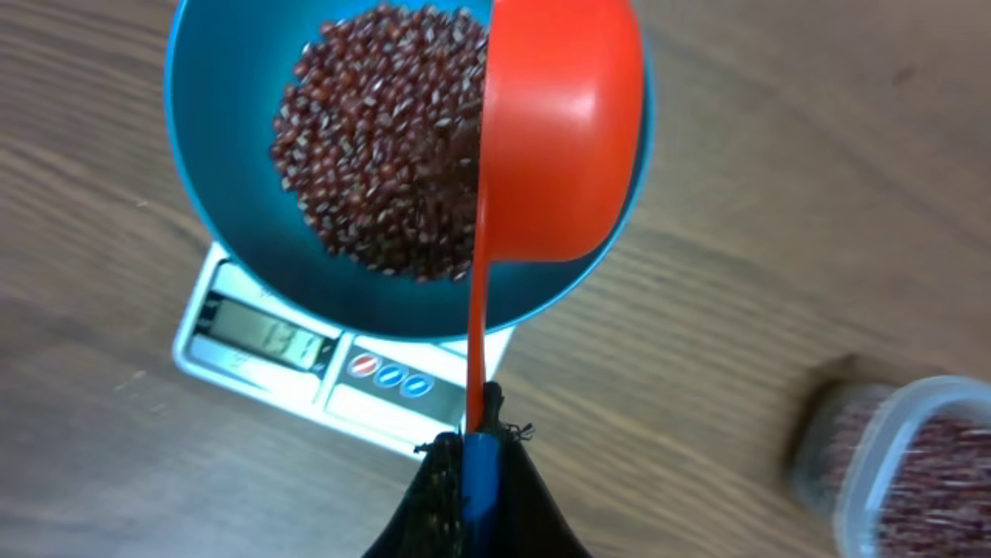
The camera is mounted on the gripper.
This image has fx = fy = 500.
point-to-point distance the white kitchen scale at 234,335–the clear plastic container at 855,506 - 31.3 cm
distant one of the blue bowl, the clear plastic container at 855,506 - the clear plastic container
